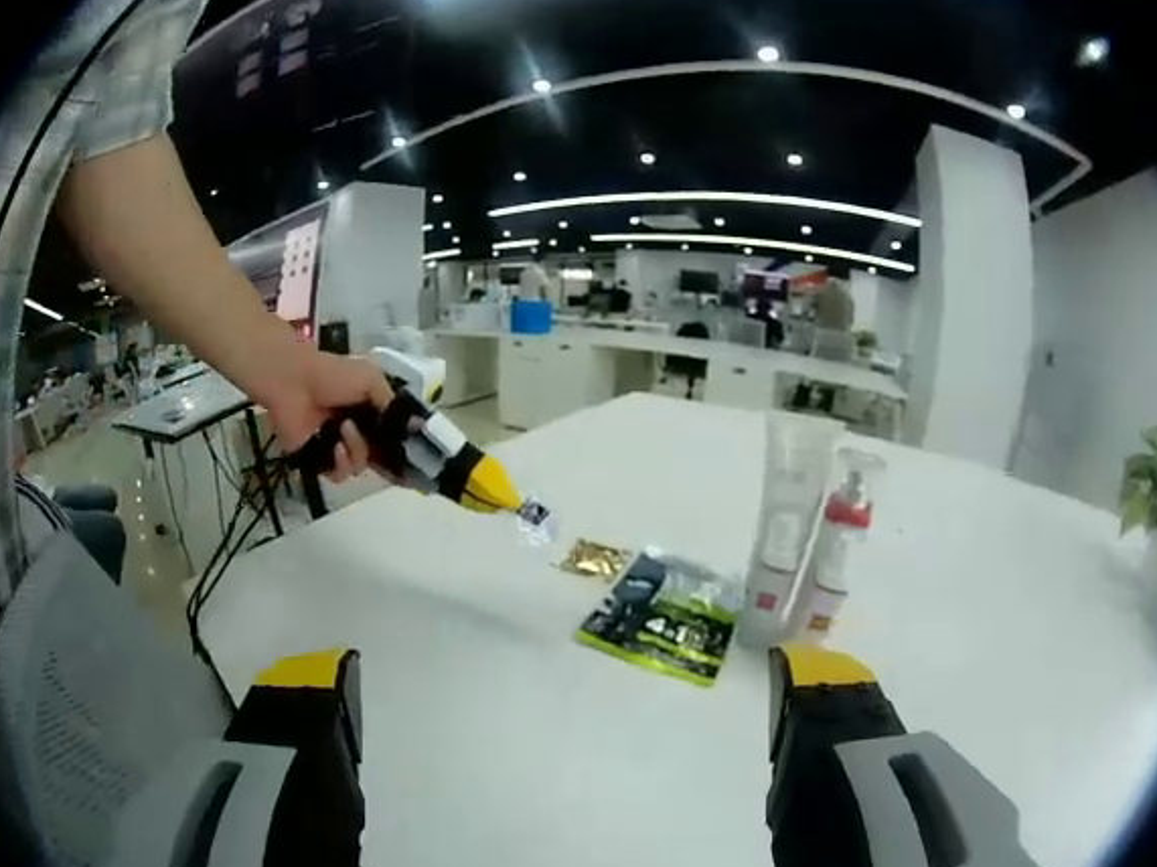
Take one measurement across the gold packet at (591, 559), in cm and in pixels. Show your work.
True span ~ 6.1 cm
Edge pixels: (568, 553), (622, 568)
Span in the image = sqrt((622 - 568)**2 + (568 - 553)**2) = 56 px
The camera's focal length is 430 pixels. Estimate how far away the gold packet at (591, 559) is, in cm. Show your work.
Depth = focal length * true span / span in the image = 430 * 6.1 / 56 = 46.8 cm
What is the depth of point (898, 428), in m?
2.021
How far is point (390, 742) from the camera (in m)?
0.225
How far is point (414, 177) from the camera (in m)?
4.094
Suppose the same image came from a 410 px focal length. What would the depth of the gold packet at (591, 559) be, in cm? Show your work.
Depth = focal length * true span / span in the image = 410 * 6.1 / 56 = 44.7 cm
